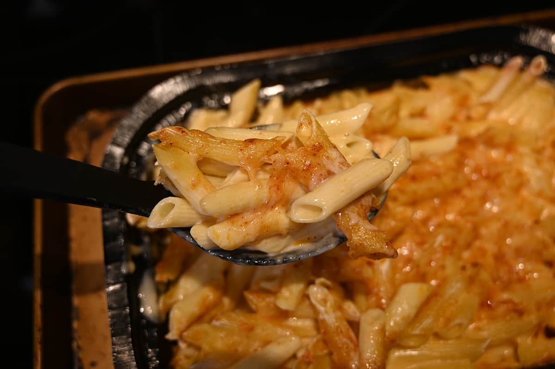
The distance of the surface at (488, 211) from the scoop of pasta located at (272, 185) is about 13.6 cm.
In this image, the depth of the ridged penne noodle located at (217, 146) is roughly 24.2 cm.
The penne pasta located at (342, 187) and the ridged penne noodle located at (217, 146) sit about 5.5 cm from each other.
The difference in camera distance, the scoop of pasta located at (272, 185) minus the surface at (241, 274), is -5.0 cm.
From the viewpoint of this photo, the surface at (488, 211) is 30.9 cm away.
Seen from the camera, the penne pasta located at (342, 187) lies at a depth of 23.3 cm.
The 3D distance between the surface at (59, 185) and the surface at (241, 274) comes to 10.5 cm.
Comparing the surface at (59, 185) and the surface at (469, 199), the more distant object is the surface at (469, 199).
